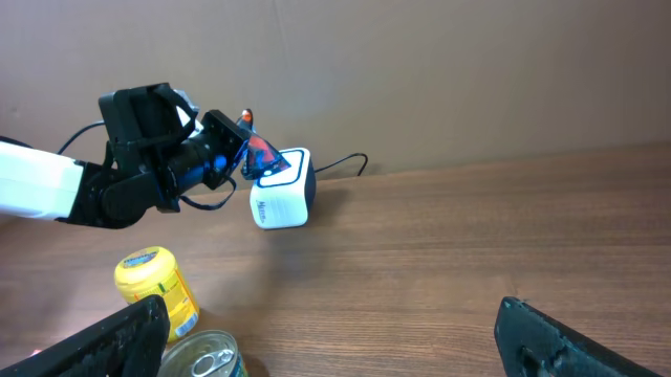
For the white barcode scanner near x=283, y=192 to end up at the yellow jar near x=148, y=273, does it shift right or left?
Left.

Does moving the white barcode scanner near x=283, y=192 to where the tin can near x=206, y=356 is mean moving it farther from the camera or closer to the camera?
Closer.

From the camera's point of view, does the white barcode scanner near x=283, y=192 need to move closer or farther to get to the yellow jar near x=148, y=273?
Closer.

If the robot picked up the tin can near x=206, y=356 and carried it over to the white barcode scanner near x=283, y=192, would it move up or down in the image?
Up.

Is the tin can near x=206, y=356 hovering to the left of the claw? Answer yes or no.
Yes.

